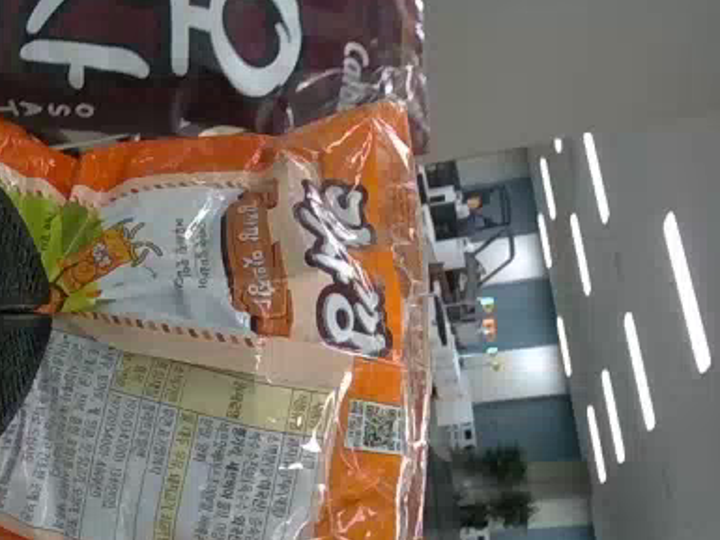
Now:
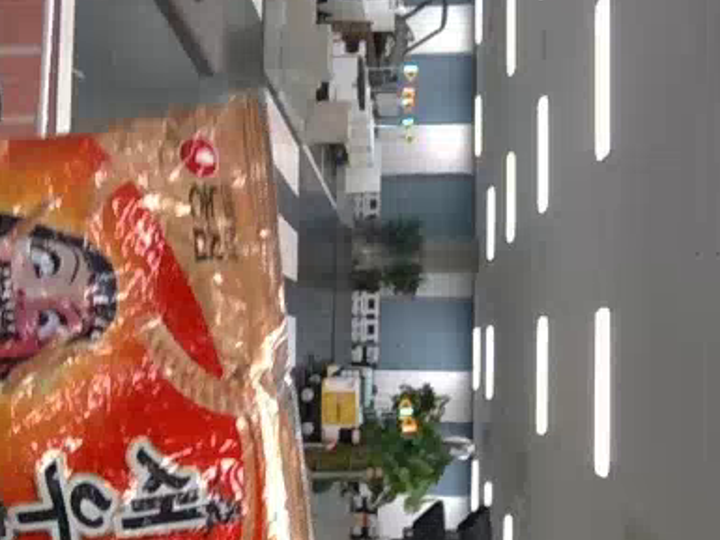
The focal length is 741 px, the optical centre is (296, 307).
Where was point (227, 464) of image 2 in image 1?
out of view
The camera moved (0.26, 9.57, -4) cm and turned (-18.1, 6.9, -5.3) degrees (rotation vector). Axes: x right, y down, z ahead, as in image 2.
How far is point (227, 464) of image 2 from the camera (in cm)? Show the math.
In image 1: out of view, so can't triangulate
Depth ~ 22.9 cm
